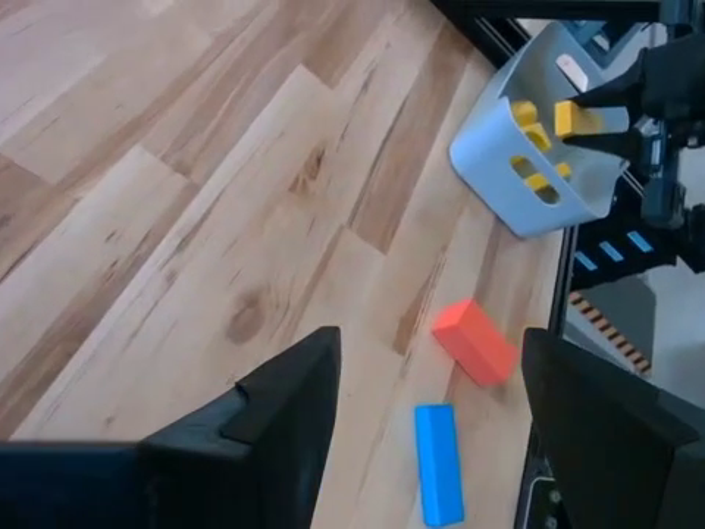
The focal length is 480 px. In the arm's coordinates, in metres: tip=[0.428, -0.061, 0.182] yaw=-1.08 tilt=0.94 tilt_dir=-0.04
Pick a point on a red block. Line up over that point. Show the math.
Red block: pixel (473, 343)
Where the gripper would land: (209, 425)
Offset right in the image ≈ 0.171 m
Offset up in the image ≈ 0.066 m
Image right, in the arm's axes = (cos(yaw), sin(yaw)) = (cos(-1.08), sin(-1.08)) = (0.471, -0.882)
Image up, in the arm's axes = (-sin(yaw), cos(yaw)) = (0.882, 0.471)
Move = offset right × image right + offset up × image up = 0.171 × (0.471, -0.882) + 0.066 × (0.882, 0.471) = (0.139, -0.120) m
Goal = tip + move = (0.428, -0.061) + (0.139, -0.120) = (0.567, -0.181) m
Distance to move = √(0.139² + (-0.120)²) = 0.184 m
Lined up to begin with (within 0.02 m)? 0.184 ≥ 0.02, so no
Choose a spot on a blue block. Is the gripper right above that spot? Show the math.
Blue block: pixel (438, 443)
Where the gripper would land: (209, 425)
Offset right in the image ≈ 0.148 m
Offset up in the image ≈ -0.003 m
Image right, in the arm's axes = (cos(yaw), sin(yaw)) = (cos(-1.08), sin(-1.08)) = (0.471, -0.882)
Image up, in the arm's axes = (-sin(yaw), cos(yaw)) = (0.882, 0.471)
Move = offset right × image right + offset up × image up = 0.148 × (0.471, -0.882) + (-0.003) × (0.882, 0.471) = (0.067, -0.132) m
Goal = tip + move = (0.428, -0.061) + (0.067, -0.132) = (0.495, -0.193) m
Distance to move = √(0.067² + (-0.132)²) = 0.148 m
Lined up (within 0.02 m)? 0.148 ≥ 0.02, so no
